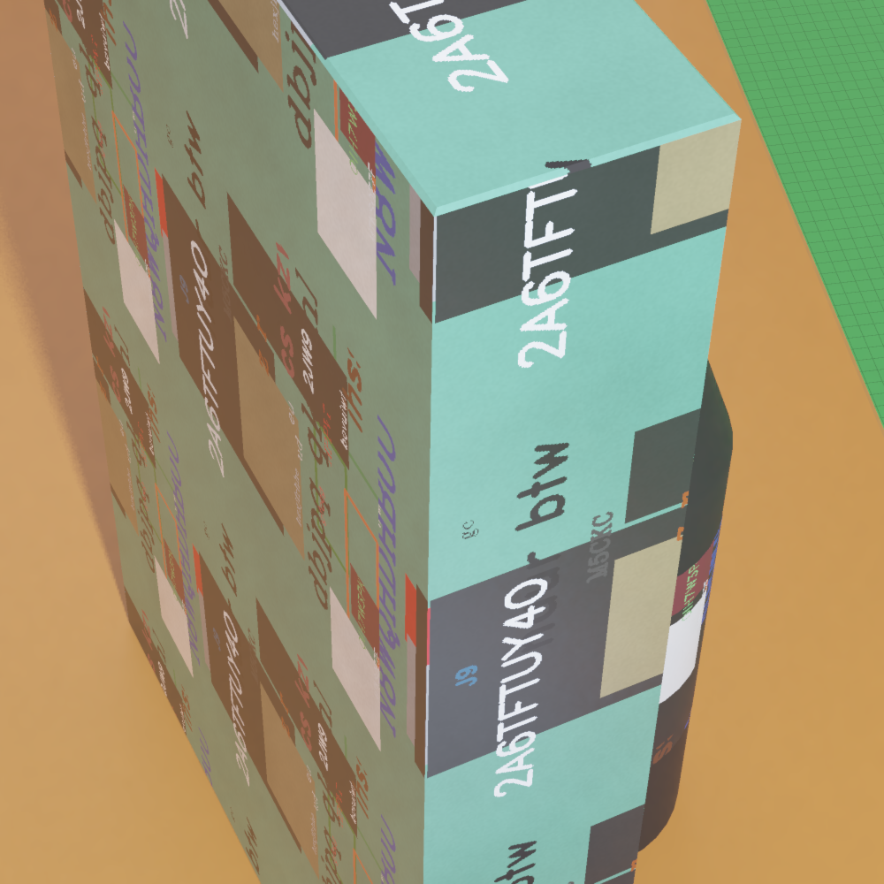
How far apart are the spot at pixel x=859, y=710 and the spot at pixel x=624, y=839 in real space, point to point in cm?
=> 19.2 cm.
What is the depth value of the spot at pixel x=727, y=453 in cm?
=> 51.8 cm.
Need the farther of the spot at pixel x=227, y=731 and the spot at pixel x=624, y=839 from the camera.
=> The spot at pixel x=227, y=731.
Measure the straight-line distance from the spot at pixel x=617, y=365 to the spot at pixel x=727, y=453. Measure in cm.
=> 16.4 cm.
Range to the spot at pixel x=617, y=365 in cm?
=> 35.9 cm.
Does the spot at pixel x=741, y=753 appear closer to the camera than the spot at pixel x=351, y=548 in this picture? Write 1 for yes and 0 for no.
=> 0
